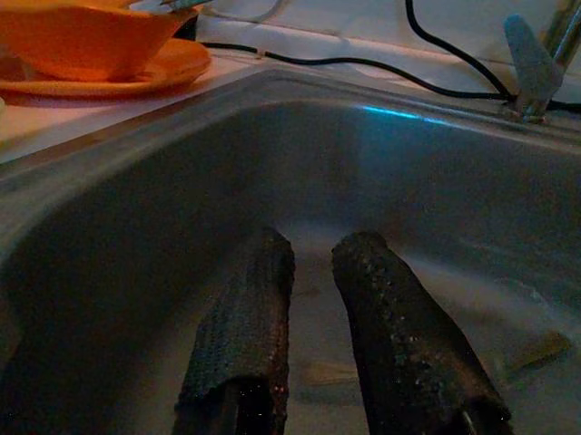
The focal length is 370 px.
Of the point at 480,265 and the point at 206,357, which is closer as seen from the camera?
the point at 206,357

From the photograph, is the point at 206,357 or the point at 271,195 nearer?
the point at 206,357

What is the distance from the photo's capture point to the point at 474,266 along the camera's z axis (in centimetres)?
36.4

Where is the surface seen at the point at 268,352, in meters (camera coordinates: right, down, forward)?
(-0.004, 0.023, 0.060)

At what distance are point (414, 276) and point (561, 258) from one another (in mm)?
336

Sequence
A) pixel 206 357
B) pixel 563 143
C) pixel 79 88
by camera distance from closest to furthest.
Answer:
pixel 206 357
pixel 79 88
pixel 563 143

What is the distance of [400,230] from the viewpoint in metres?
0.370

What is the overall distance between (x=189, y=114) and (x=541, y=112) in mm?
300

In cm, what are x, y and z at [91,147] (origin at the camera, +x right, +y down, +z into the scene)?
(-11.1, -3.7, 20.0)

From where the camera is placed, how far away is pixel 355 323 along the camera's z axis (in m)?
0.076

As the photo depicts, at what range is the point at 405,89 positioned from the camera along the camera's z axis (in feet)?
1.229

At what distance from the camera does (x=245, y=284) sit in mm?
72

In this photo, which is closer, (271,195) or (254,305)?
(254,305)

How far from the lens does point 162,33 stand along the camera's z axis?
0.276 metres

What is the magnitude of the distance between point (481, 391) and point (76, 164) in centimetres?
19.5

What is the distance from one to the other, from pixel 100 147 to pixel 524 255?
0.365 metres

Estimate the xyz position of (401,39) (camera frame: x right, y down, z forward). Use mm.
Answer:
(118, -184, 379)

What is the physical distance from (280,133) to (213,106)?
66 mm

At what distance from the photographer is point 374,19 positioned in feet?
1.251

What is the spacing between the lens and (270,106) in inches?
12.41

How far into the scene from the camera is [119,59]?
27.3cm

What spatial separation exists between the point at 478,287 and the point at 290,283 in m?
0.343

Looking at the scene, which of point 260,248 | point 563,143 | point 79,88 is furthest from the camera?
point 563,143
